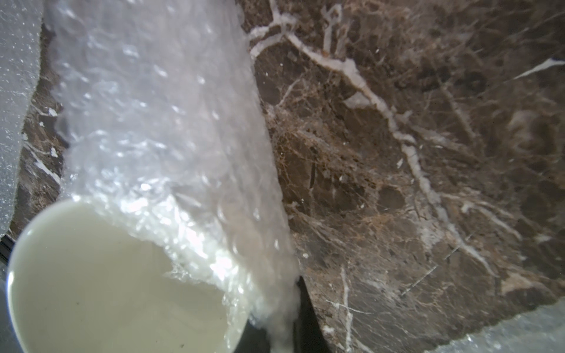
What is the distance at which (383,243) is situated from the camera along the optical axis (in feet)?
0.430

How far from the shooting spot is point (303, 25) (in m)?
0.108

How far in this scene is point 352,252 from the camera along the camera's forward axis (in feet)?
0.456

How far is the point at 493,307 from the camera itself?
0.124 metres

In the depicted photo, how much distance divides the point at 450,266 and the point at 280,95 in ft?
0.479

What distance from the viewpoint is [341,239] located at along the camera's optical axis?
13.8 centimetres

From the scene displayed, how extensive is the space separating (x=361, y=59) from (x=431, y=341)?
0.186m

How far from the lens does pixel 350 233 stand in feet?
0.444

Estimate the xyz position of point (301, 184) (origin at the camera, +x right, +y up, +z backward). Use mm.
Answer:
(13, -6, -134)

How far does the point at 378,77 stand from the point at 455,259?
11.3cm

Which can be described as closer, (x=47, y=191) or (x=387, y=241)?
(x=387, y=241)

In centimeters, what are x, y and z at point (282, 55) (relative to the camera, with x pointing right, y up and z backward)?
(0.1, 6.5, -11.5)

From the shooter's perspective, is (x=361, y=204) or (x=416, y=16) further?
(x=361, y=204)

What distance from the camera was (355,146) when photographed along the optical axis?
11.9cm

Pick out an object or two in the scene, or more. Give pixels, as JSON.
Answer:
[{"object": "plain cream bowl", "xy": [107, 281]}]

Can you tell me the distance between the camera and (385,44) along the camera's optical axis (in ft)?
0.332

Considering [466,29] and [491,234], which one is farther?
[491,234]

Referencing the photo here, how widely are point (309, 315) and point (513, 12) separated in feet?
0.479
